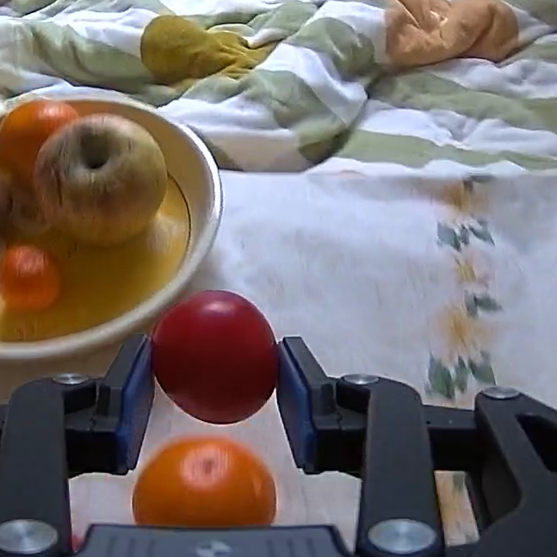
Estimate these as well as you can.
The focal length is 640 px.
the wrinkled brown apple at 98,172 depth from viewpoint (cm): 32.6
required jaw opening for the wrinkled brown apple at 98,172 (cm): 7.0
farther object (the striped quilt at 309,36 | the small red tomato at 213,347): striped quilt
